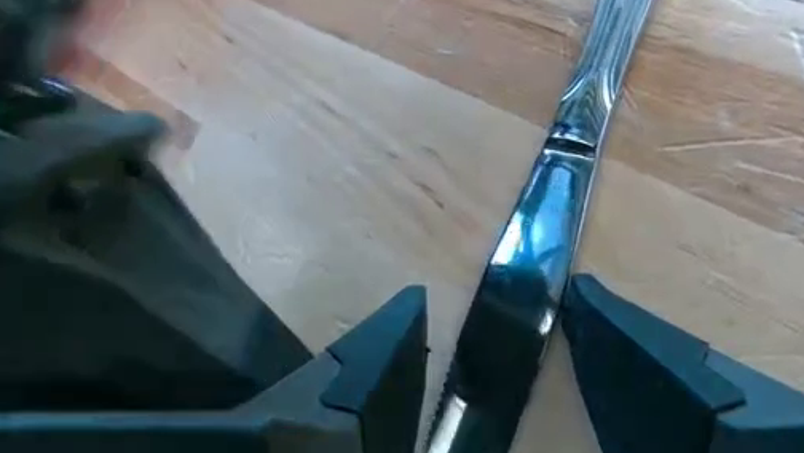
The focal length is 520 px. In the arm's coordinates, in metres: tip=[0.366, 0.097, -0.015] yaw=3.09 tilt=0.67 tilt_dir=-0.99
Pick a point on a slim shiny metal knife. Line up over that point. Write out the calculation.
Slim shiny metal knife: at (560, 196)
Going straight down, the gripper lands at: (505, 308)
Gap right in the image: about 0.013 m
Gap up in the image: about 0.023 m
Image right, in the arm's axes = (cos(yaw), sin(yaw)) = (cos(3.09), sin(3.09)) = (-0.999, 0.052)
Image up, in the arm's axes = (-sin(yaw), cos(yaw)) = (-0.052, -0.999)
Move = gap right * image right + gap up * image up = 0.013 * (-0.999, 0.052) + 0.023 * (-0.052, -0.999) = (-0.014, -0.022) m
Goal = tip + move = (0.366, 0.097) + (-0.014, -0.022) = (0.352, 0.075) m
Length of the move = sqrt((-0.014)^2 + (-0.022)^2) = 0.026 m
Lined up before moving (within 0.02 m)? 0.026 >= 0.02, so no
